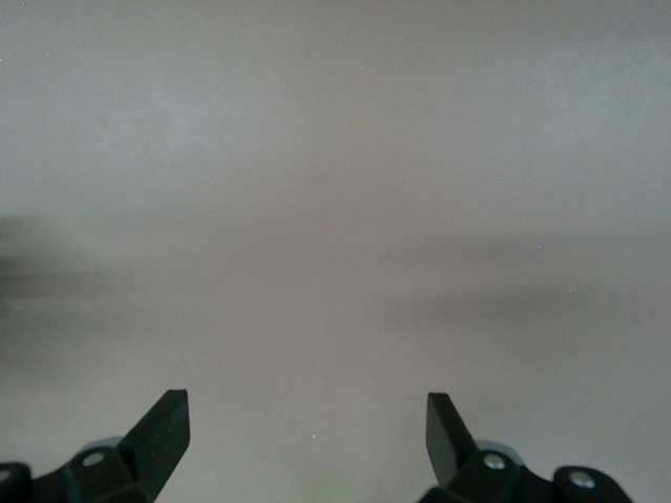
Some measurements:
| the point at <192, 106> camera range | 0.512 m |
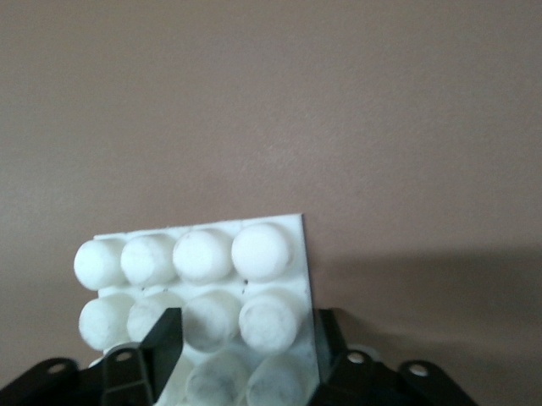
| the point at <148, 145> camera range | 0.202 m |
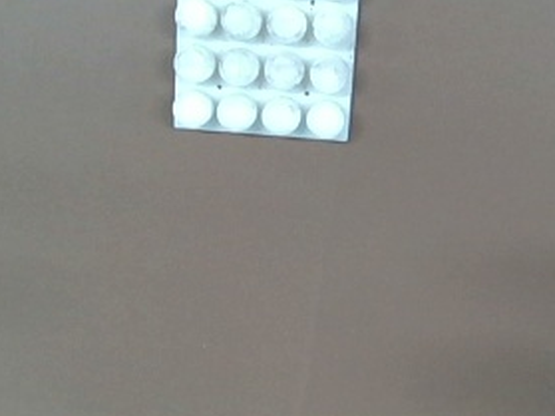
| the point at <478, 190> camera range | 0.564 m |
